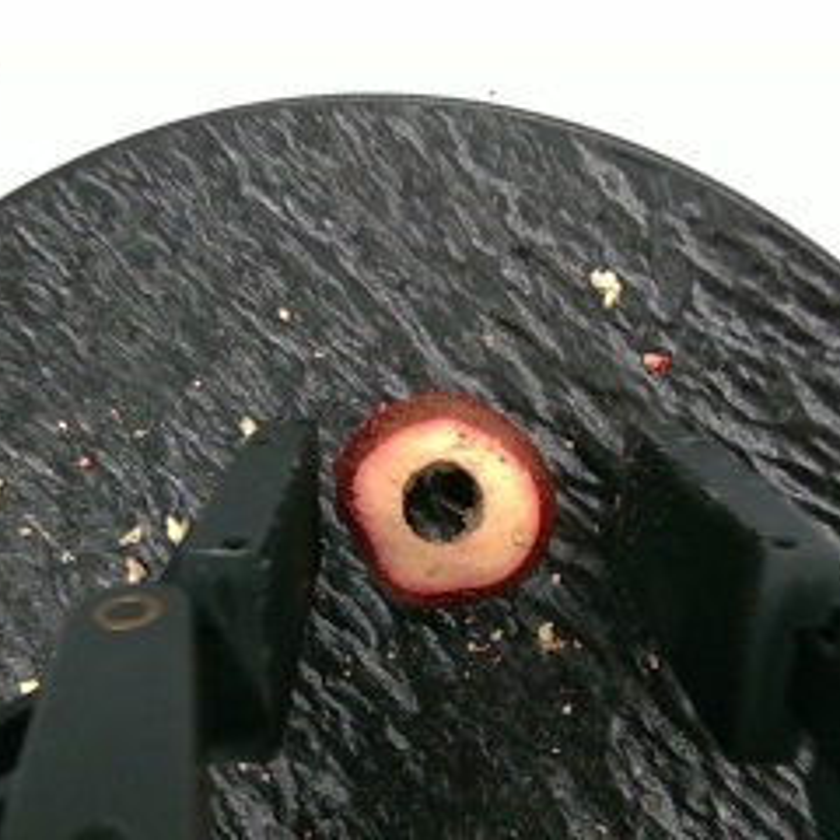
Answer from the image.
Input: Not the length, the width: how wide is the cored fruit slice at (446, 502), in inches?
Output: Something like 1.1 in.
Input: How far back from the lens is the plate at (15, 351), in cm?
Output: About 12.3 cm.
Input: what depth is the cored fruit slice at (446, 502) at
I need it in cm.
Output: The camera is 10.5 cm from the cored fruit slice at (446, 502).
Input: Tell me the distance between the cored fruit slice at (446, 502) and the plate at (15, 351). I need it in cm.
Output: 7.4 cm or so.
